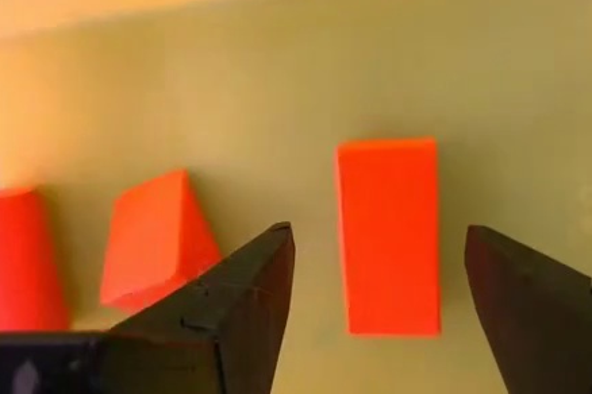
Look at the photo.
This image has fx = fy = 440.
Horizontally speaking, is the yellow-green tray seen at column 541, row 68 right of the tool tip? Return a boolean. true
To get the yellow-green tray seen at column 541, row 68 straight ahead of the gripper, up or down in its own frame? up
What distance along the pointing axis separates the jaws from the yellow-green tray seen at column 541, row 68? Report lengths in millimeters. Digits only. 32
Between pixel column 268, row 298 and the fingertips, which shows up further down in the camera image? pixel column 268, row 298
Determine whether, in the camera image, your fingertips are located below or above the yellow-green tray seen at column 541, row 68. below
